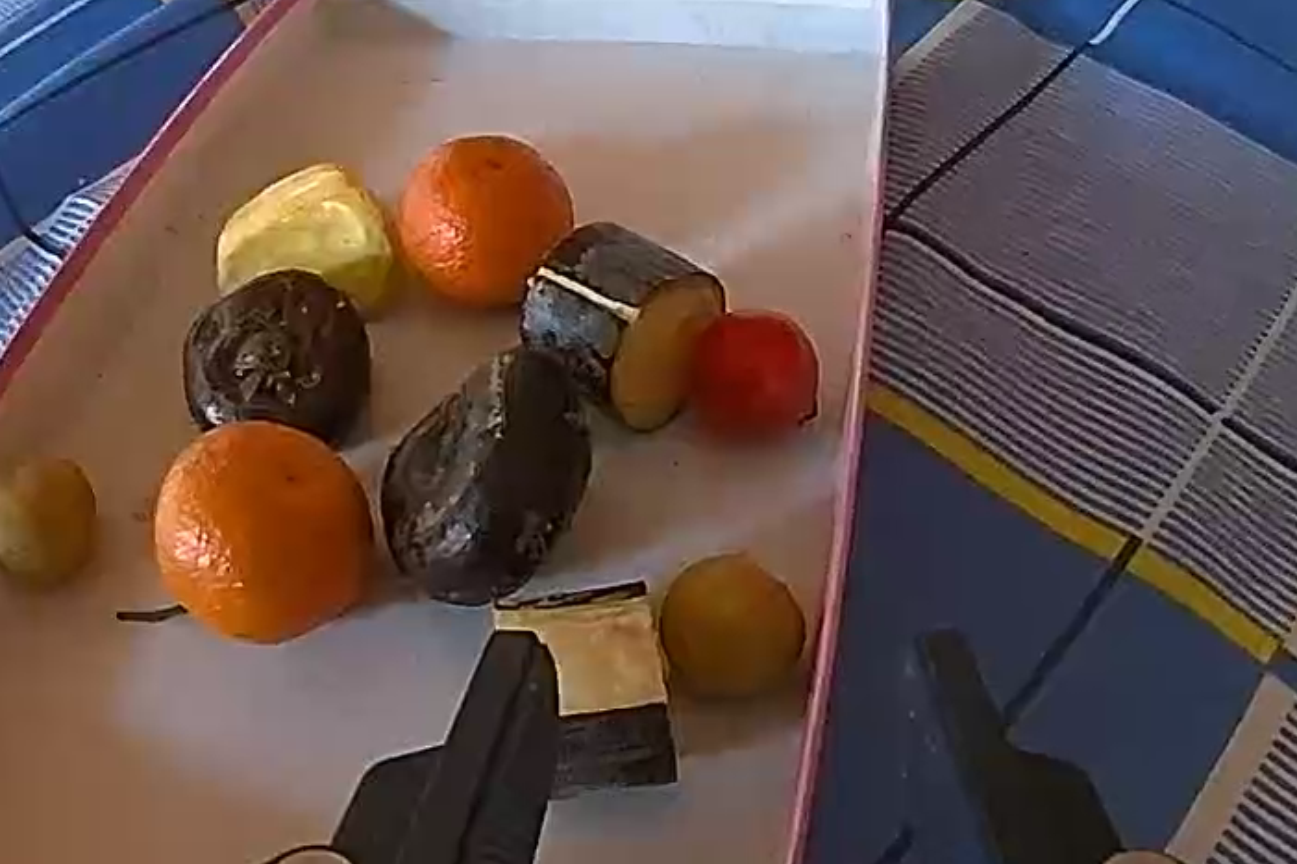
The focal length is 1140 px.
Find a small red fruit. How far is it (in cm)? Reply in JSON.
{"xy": [752, 380], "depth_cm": 22.1}
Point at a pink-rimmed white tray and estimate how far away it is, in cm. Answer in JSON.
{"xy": [2, 748], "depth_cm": 18.7}
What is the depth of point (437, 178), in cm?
24.5
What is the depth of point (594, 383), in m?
0.219
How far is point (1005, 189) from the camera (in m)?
0.290
